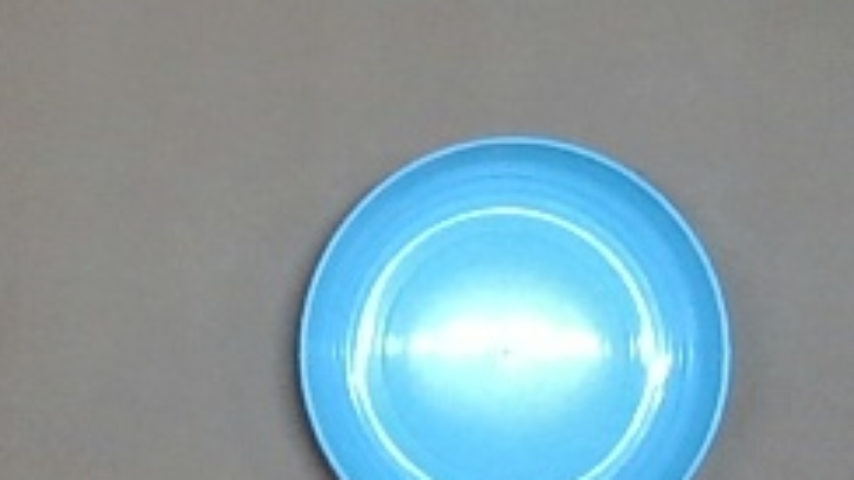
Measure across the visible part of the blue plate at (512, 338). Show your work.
Physical span ≈ 19.6 cm
Edge pixels: (302, 352), (729, 352)
Span in the image = 729 - 302 = 427 px
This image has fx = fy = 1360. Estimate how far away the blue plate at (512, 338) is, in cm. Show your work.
Distance = focal length × physical span / span in the image = 1360 × 19.6 / 427 = 62.4 cm
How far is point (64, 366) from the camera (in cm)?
63.9
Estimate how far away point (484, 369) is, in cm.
63.6
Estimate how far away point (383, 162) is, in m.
0.643
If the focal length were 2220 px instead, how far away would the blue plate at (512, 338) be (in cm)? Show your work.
Distance = focal length × physical span / span in the image = 2220 × 19.6 / 427 = 101.9 cm
